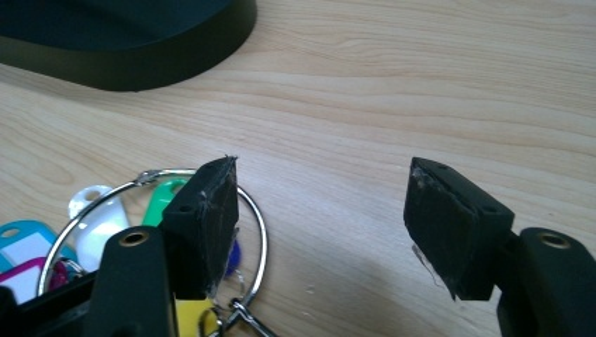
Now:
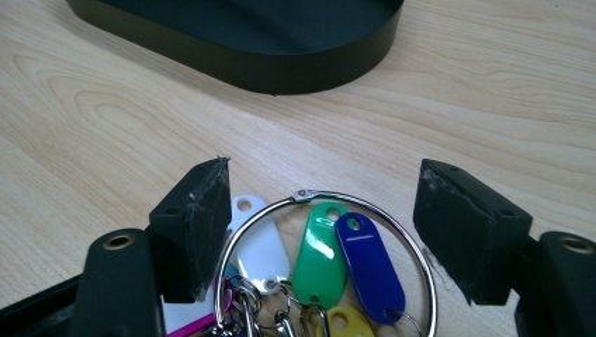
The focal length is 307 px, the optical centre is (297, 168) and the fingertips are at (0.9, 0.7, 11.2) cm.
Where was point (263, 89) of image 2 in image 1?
[125, 87]
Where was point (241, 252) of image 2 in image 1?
[83, 235]
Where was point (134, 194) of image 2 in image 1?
out of view
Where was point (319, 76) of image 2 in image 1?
[179, 66]
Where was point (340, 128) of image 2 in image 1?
[197, 111]
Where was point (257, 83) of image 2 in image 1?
[119, 82]
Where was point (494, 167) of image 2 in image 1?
[335, 123]
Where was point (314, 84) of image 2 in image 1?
[174, 75]
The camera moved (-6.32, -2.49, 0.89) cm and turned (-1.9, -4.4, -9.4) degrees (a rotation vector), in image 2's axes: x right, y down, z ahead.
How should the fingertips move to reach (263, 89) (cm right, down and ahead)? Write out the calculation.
Same point in image 1: (125, 87)
Lens distortion: small
With the camera's turn undone = (125, 87) rotated by (1.9, 4.4, 9.4) degrees = (169, 55)
Disparity in x = 169 - 263 = -94 px
Pixels from centre = 169 - 297 = -128 px
Depth = (focal length · move right - pixels from centre · move ahead) / disparity = (307 · (-6.32) - (-128) · 0.89) / (-94) = (-1940.24 - (-113.92)) / (-94) = -1826.32 / (-94) = 19.4 cm
Right of the camera = (x - centre x) · depth / focal length = (263 - 297) · 19.4 / 307 = -2.1 cm
Down from the camera = (y - centre y) · depth / focal length = (89 - 168) · 19.4 / 307 = -5.0 cm
Offset = (right, down, depth) - fingertips = (-2.1, -5.0, 19.4) - (0.9, 0.7, 11.2) = (-3.0, -5.7, 8.2) cm
Between the fingers? no
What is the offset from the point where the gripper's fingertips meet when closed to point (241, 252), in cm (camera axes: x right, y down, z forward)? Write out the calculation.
Same point in image 1: (83, 235)
Lens distortion: small
With the camera's turn undone = (83, 235) rotated by (1.9, 4.4, 9.4) degrees = (110, 189)
Disparity in x = 110 - 241 = -131 px
Pixels from centre = 110 - 297 = -187 px
Depth = (focal length · move right - pixels from centre · move ahead) / disparity = (307 · (-6.32) - (-187) · 0.89) / (-131) = (-1940.24 - (-166.43)) / (-131) = -1773.81 / (-131) = 13.5 cm
Right of the camera = (x - centre x) · depth / focal length = (241 - 297) · 13.5 / 307 = -2.5 cm
Down from the camera = (y - centre y) · depth / focal length = (252 - 168) · 13.5 / 307 = 3.7 cm
Offset = (right, down, depth) - fingertips = (-2.5, 3.7, 13.5) - (0.9, 0.7, 11.2) = (-3.4, 3.0, 2.3) cm
Between the fingers? no
